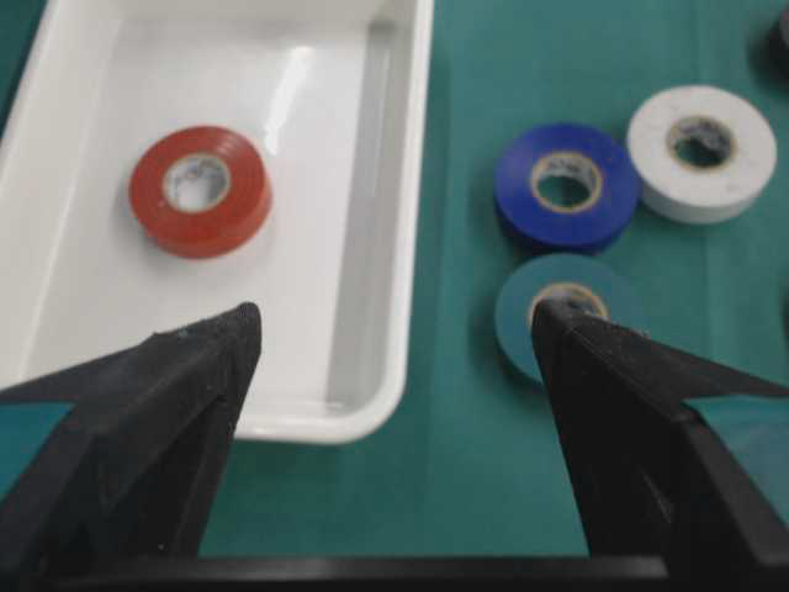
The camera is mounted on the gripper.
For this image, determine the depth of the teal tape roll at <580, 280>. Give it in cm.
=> About 39 centimetres.
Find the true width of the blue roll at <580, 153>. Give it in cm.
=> About 7 centimetres.
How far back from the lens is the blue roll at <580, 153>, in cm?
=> About 42 centimetres.
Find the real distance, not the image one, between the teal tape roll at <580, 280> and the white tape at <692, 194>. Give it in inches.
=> About 3 inches.
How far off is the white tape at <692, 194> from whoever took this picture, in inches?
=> About 16 inches.
